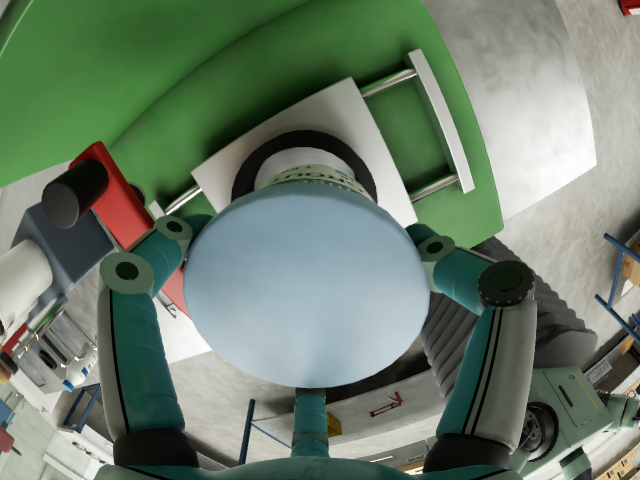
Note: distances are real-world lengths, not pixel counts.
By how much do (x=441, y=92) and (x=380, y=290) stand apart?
0.23 meters

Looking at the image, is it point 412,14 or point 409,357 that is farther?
point 409,357

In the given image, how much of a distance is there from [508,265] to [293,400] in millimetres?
2528

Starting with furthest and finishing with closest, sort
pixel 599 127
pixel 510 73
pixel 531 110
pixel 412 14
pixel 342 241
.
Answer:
pixel 599 127, pixel 531 110, pixel 510 73, pixel 412 14, pixel 342 241

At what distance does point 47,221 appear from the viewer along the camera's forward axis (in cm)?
30.2

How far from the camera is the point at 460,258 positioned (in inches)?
3.28

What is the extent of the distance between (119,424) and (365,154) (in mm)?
252

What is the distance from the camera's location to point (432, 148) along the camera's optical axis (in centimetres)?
26.8

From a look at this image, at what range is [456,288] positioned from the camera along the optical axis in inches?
3.16

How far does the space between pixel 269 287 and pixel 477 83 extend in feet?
1.46

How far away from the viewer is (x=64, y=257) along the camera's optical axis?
319 mm

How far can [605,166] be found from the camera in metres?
1.20

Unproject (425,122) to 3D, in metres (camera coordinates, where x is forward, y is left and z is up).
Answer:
(0.256, -0.111, 0.124)

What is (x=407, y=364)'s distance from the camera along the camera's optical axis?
1.93 meters

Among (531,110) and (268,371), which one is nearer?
(268,371)

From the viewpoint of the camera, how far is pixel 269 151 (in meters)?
0.20

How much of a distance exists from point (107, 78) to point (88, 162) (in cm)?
10.1

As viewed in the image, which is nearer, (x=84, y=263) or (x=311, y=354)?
(x=311, y=354)

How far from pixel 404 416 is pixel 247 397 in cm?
139.1

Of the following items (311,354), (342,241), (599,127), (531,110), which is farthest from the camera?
(599,127)

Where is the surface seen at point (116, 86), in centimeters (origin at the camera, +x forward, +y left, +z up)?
(15.2, 16.3, 12.3)

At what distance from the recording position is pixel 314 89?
0.24 metres

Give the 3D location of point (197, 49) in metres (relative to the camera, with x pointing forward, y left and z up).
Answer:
(0.188, 0.110, 0.172)
